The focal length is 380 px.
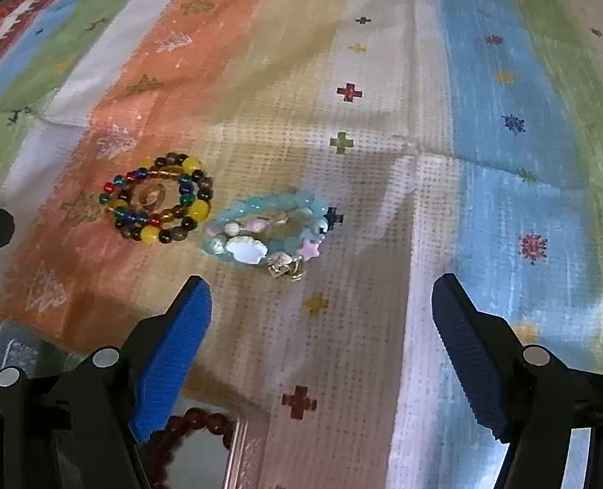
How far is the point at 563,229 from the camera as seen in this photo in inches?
8.59

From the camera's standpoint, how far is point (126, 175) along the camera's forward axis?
0.854 feet

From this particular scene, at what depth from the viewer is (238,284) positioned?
22.4cm

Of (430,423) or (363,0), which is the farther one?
(363,0)

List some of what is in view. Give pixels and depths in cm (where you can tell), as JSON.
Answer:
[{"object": "shiny metal tin", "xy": [231, 480], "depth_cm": 17.0}, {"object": "dark red bead bracelet", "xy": [201, 422]}]

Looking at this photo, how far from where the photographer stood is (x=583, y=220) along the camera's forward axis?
21.9cm

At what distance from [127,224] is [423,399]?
219mm

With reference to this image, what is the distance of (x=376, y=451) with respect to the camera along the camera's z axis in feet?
0.547

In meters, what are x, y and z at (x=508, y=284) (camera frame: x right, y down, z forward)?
(0.128, 0.029, 0.209)

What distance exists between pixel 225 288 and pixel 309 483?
124 millimetres

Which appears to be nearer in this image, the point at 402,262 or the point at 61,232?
the point at 402,262

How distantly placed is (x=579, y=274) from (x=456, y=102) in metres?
0.167

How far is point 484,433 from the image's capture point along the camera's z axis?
171mm

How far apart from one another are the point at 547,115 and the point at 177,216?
1.034 ft

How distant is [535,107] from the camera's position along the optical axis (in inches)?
10.54

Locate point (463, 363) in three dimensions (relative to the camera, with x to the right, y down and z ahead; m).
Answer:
(0.042, 0.033, 0.090)

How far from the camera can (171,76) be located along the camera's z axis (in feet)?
0.998

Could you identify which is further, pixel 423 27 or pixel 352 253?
pixel 423 27
